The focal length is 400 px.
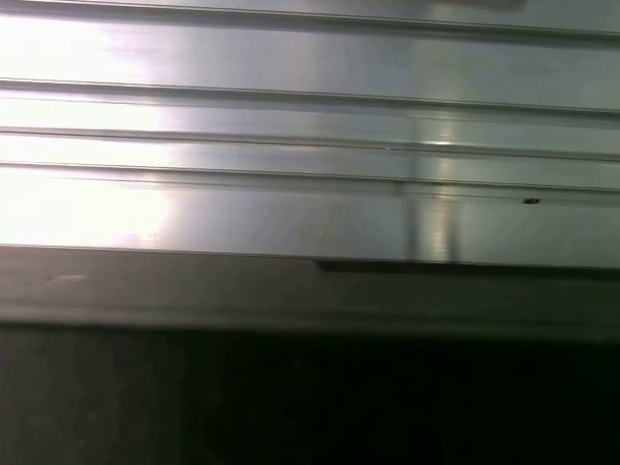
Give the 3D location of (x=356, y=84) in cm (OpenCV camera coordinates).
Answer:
(2.3, -7.3, 19.7)

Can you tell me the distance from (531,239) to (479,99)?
0.077 meters

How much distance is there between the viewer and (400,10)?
0.646 ft

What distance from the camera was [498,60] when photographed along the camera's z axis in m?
0.199

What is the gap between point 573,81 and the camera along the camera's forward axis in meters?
0.200

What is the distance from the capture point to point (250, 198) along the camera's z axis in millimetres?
201

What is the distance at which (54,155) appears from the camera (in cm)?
19.7

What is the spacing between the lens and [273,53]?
196 mm

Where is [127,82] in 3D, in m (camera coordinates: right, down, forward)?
(-0.089, -0.073, 0.194)

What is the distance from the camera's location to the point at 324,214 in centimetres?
20.3

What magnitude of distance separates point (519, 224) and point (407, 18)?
0.390ft

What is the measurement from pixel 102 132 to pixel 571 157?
0.238 meters

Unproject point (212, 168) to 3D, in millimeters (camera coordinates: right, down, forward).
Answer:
(-48, -32, 199)

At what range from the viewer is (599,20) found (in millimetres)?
199

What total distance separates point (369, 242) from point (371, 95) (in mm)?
73

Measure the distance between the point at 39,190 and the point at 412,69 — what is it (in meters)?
0.195

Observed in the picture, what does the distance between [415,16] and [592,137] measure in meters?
0.110

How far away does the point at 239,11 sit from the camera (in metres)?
0.195
